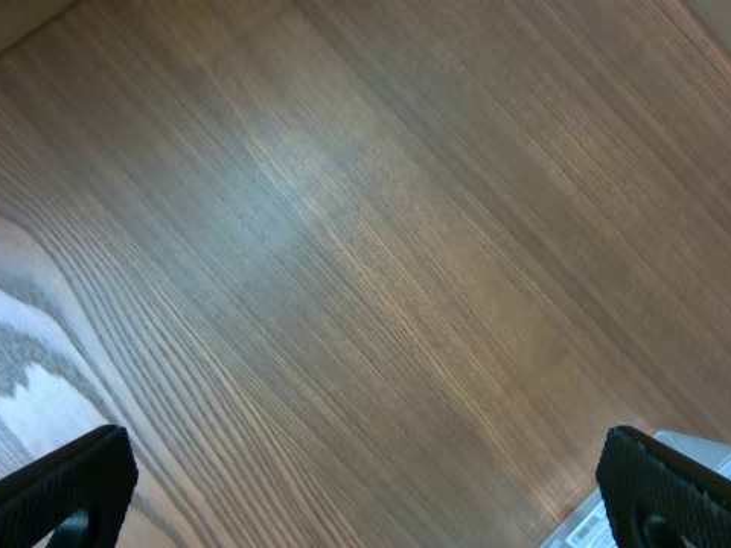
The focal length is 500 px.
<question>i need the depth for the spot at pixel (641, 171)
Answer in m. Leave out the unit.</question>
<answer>0.417</answer>
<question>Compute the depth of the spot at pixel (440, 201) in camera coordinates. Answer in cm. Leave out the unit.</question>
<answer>40.4</answer>
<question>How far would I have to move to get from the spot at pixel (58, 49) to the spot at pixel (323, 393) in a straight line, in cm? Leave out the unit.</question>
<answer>34.6</answer>
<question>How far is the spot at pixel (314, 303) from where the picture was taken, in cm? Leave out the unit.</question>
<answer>39.0</answer>
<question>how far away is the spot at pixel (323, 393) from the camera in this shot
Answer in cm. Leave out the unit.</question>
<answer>38.4</answer>
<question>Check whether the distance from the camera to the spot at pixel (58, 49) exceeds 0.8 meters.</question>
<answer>no</answer>
